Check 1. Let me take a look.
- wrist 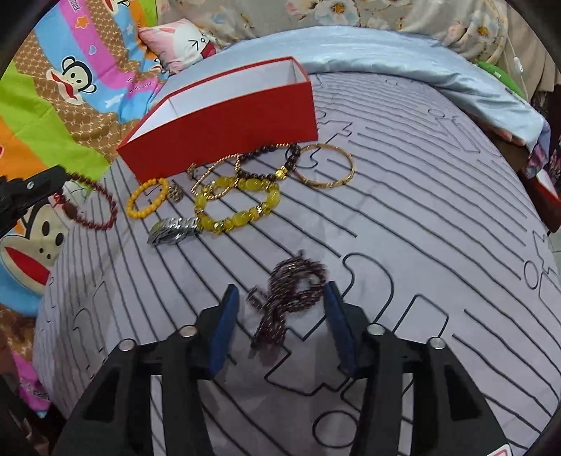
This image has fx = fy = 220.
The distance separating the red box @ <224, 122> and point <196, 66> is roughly 82 cm.
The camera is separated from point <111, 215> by 23 cm.
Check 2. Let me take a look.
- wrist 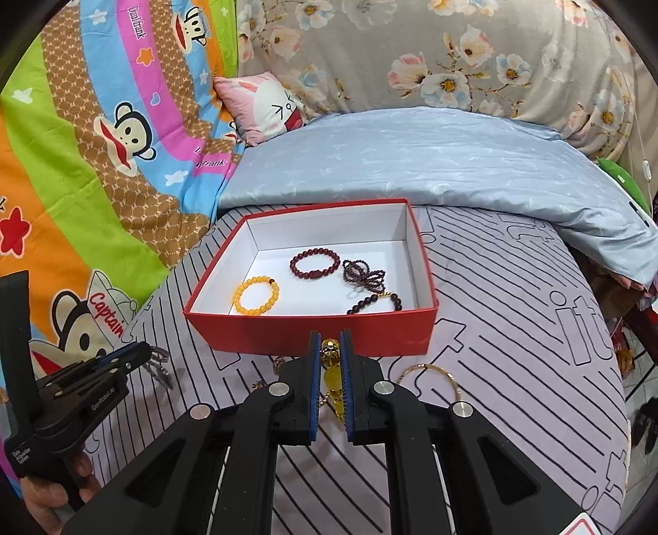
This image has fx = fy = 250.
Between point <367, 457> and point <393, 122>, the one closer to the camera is point <367, 457>.
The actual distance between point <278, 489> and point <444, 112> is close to 121 cm.
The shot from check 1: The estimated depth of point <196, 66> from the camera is 65 cm.
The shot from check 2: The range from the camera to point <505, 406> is 16 cm.
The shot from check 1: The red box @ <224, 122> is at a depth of 18 cm.
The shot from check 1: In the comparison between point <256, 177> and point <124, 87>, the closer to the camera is point <256, 177>.
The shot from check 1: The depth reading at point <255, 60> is 43 cm.
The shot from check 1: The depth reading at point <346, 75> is 33 cm.
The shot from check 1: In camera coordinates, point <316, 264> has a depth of 14 cm.
